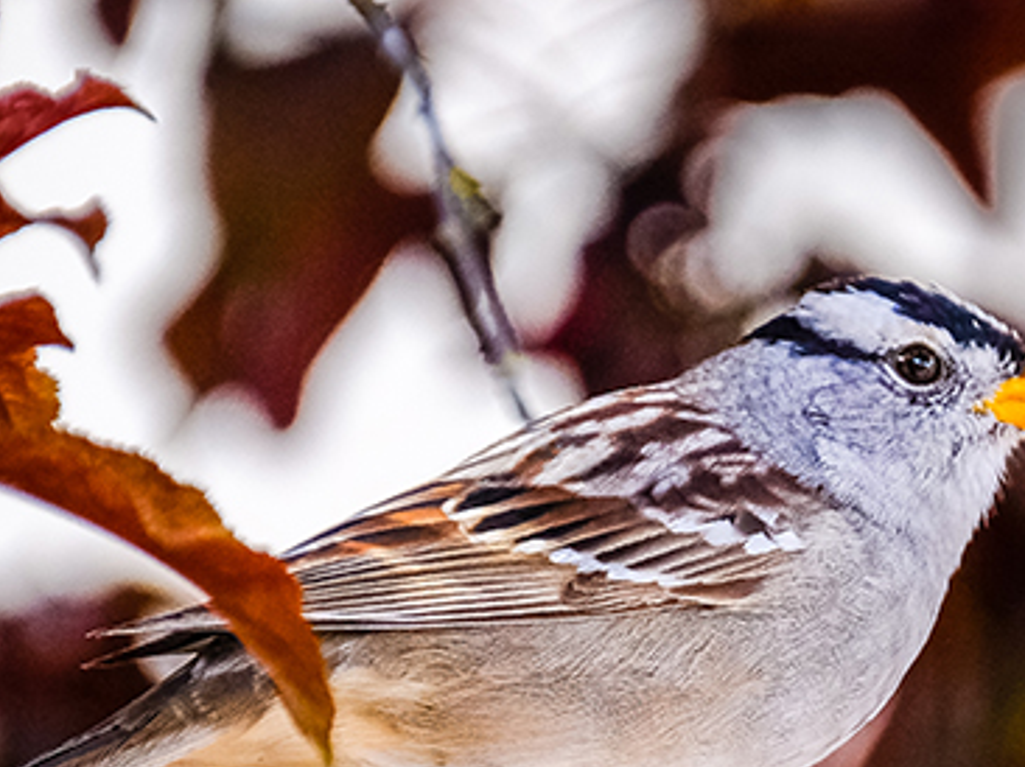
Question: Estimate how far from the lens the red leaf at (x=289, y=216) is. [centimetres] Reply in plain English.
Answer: The red leaf at (x=289, y=216) lies at roughly 45.6 centimeters from the camera.

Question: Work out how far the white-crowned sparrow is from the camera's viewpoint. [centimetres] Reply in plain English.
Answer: From the lens, the white-crowned sparrow is about 43.4 centimeters away.

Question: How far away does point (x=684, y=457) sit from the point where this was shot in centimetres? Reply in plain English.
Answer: The range from the camera to point (x=684, y=457) is 46.9 centimeters.

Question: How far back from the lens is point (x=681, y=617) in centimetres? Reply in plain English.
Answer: The camera is separated from point (x=681, y=617) by 43.1 centimeters.

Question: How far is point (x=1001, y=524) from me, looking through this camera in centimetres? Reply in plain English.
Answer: Measured from the camera, point (x=1001, y=524) is 49.4 centimeters away.

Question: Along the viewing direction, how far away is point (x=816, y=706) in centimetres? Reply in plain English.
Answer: The estimated depth of point (x=816, y=706) from the camera is 41.9 centimeters.

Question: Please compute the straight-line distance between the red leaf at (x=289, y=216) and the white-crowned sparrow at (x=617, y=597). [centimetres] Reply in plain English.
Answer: Between the red leaf at (x=289, y=216) and the white-crowned sparrow at (x=617, y=597), the distance is 7.8 centimeters.

